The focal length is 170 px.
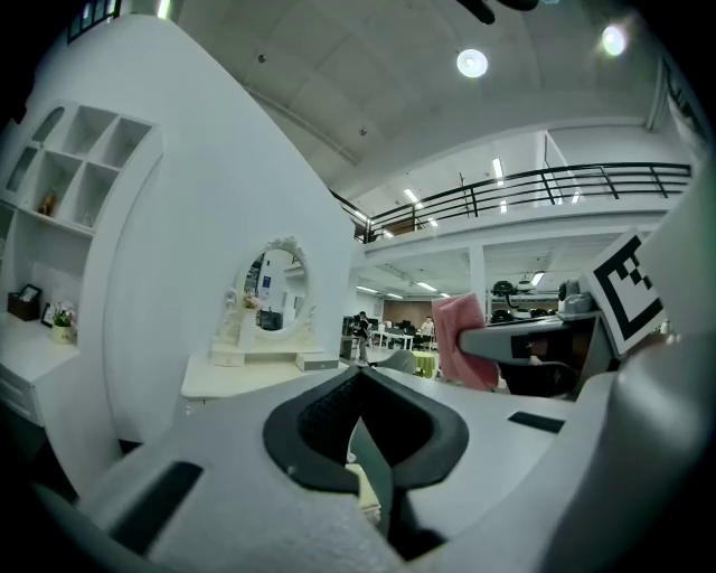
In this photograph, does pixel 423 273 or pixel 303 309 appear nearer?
pixel 303 309

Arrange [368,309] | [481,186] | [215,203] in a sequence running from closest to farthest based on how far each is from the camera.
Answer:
1. [215,203]
2. [481,186]
3. [368,309]

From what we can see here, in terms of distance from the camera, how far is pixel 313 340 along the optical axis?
1.25m

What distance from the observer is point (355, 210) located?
4357mm

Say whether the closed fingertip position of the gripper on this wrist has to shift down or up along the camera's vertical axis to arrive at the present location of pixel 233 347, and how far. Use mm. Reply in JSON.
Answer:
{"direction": "down", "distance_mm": 318}

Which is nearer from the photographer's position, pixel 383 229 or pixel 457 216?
pixel 457 216

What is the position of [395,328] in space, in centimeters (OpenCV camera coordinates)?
(134.5, 165.0, 586.3)

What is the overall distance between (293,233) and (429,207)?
10.799 feet

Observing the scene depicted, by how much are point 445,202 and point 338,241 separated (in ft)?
9.46

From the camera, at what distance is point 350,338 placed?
5.00m

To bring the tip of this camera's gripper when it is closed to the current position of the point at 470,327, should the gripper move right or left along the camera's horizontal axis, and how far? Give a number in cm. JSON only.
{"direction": "right", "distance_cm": 10.8}

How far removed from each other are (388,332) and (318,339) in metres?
5.05

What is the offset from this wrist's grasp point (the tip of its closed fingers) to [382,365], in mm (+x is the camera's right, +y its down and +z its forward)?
(279, 940, 1778)

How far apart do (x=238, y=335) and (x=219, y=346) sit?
131mm

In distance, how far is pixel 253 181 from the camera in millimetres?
977

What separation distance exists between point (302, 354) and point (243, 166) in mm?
1383

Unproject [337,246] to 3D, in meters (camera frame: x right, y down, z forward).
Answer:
(-0.196, -0.340, 1.554)

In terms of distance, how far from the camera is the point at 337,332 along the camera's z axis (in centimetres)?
146.6

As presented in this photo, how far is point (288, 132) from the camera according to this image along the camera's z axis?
12.340 ft

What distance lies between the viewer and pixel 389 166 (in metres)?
4.03

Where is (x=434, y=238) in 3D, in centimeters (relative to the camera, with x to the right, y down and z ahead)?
(146.5, -84.2, 300.7)

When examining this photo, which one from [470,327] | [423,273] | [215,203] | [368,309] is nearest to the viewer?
[470,327]

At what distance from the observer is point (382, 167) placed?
13.807 feet

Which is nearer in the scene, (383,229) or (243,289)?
(243,289)

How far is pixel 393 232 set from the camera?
163.40 inches

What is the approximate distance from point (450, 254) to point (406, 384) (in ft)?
11.81

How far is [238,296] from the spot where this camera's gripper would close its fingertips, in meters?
1.08
